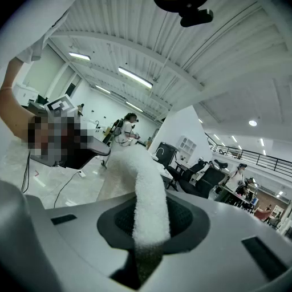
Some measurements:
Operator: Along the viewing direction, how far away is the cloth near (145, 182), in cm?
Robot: 7.4 centimeters
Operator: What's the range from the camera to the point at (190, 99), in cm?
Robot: 205.5 centimeters
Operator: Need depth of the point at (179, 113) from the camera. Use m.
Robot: 3.694 meters
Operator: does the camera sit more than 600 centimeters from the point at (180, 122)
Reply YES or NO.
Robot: NO
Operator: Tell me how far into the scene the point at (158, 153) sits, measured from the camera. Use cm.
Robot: 285.7 centimeters
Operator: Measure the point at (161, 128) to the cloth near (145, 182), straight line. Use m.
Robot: 3.346 meters
